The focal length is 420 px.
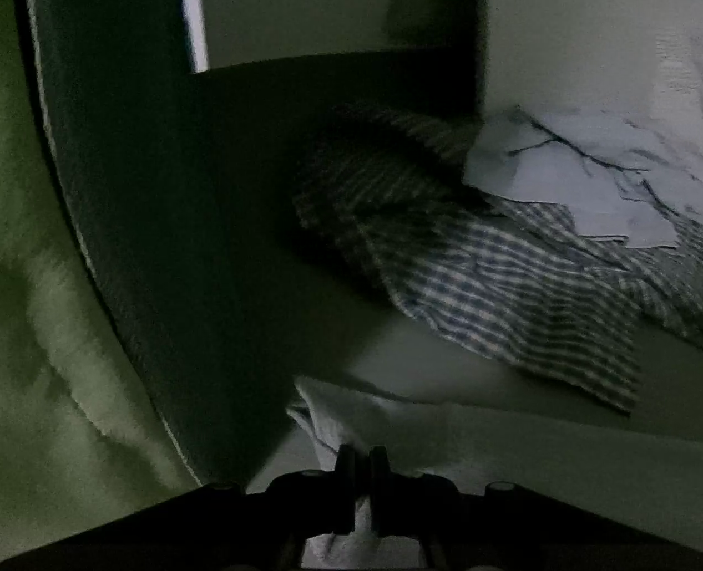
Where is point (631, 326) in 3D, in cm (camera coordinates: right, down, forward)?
(19.6, 2.1, 24.4)

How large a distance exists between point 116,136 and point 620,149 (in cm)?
40.7

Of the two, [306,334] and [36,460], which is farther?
[306,334]

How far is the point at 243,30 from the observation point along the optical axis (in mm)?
319

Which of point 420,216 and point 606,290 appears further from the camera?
point 420,216

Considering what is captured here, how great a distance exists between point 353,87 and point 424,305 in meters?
0.240

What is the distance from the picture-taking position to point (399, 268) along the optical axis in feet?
0.868

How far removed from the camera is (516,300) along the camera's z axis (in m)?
0.258

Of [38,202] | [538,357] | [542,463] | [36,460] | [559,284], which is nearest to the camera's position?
[38,202]

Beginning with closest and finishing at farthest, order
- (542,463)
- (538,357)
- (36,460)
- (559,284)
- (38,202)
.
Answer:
(38,202), (36,460), (542,463), (538,357), (559,284)

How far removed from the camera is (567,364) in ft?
0.712

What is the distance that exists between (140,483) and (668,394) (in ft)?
0.989

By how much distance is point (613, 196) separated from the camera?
32.9cm

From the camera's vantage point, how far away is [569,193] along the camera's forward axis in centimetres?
31.1

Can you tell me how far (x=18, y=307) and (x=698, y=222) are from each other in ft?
1.726

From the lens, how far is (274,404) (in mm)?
211

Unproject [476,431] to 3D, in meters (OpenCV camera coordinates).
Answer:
(0.061, 0.070, 0.188)

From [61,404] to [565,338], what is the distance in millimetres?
252

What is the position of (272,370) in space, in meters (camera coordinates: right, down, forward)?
(-0.044, 0.046, 0.224)

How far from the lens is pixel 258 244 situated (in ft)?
0.957

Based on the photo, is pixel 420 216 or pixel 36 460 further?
pixel 420 216

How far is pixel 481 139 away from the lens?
32.3 cm

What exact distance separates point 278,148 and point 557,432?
0.988ft
